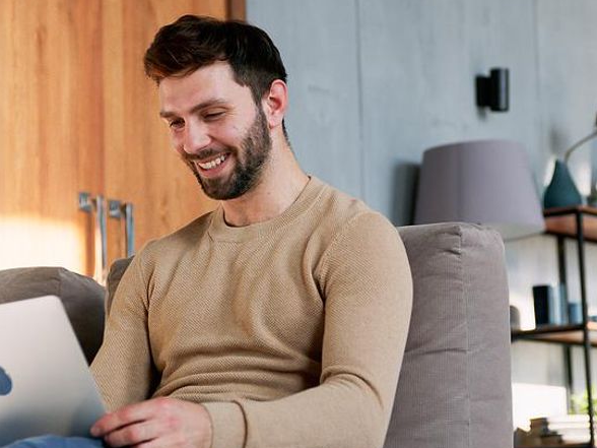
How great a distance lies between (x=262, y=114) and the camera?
7.13ft

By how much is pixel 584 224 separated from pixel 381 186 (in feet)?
3.28

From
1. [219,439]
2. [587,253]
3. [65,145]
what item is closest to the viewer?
[219,439]

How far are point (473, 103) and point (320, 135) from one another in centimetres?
96

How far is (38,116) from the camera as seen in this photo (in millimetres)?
3643

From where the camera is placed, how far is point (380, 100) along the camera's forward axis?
490 cm

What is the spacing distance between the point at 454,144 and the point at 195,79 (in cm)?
277

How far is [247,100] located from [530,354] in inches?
132

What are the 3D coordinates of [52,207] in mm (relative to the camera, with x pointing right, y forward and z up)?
(-663, 3636, 44)

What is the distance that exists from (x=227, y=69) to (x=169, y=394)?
516mm

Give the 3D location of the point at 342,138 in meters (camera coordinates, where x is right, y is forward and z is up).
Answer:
(0.15, 4.70, 0.29)

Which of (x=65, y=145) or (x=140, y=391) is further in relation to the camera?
(x=65, y=145)

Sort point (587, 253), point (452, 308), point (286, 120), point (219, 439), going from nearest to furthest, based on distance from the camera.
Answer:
point (219, 439)
point (452, 308)
point (286, 120)
point (587, 253)

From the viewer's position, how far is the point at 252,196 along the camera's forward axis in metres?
2.17

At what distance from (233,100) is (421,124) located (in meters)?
3.00

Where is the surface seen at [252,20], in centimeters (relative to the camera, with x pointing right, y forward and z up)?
(-15, 439, 66)

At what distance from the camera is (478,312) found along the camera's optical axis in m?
2.09

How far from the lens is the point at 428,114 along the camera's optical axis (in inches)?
201

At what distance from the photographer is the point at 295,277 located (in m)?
2.02

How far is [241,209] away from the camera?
7.17 ft

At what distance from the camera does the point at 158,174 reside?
4.00m

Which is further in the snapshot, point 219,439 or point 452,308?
point 452,308

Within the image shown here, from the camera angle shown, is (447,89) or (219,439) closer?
(219,439)
